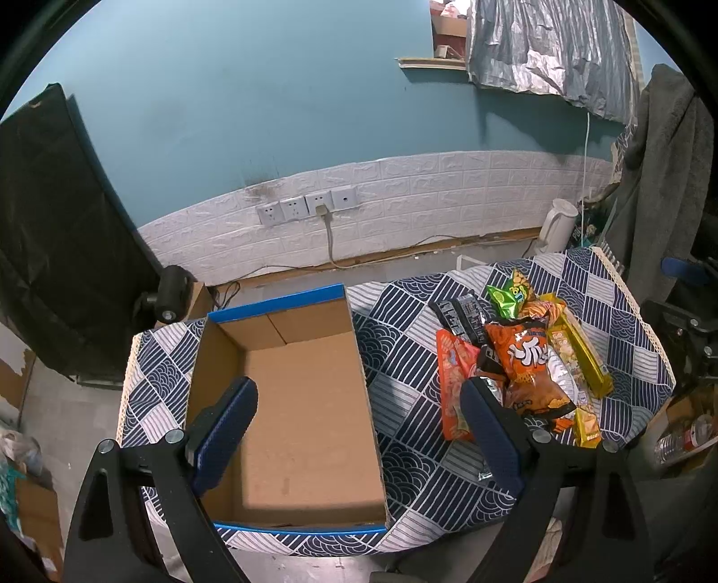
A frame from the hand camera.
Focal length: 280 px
Q: Compare the depth of the orange chip bag at <529, 363> and point <473, 161>; which is closer to the camera?
A: orange chip bag at <529, 363>
Q: How far is point <360, 220> away from the orange chip bag at <529, 363> (cm)? Round it. Leave out the unit.
A: 79
Q: How far would I have to move to get from point <473, 161> to point <449, 287> in a straight line (cm)? Round it. Leave out the unit.
A: 61
Q: distance camera point <356, 311>
Report lengths in cm. Round it. Leave out the unit.
A: 48
Q: What distance separates point <247, 508> from the camera (cm)? Round it. Leave out the unit.
A: 28
Q: For this image, determine the depth of point <360, 220>. Report lengths in cm. Round it. Leave out the unit.
A: 95
Q: Check whether the distance from the camera to point <144, 247> is below 200 cm.
A: Yes.
